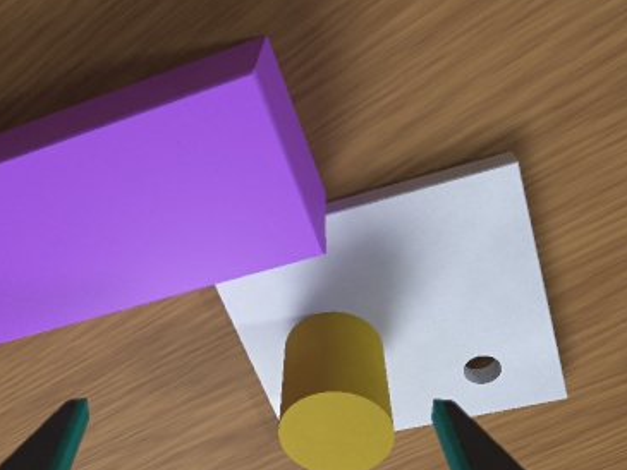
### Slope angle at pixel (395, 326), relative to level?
0 degrees.

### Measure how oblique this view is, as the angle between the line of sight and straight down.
30 degrees.

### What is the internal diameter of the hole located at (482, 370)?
0.6in.

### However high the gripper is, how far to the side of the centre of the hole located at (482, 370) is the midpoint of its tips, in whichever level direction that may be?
4.1in.

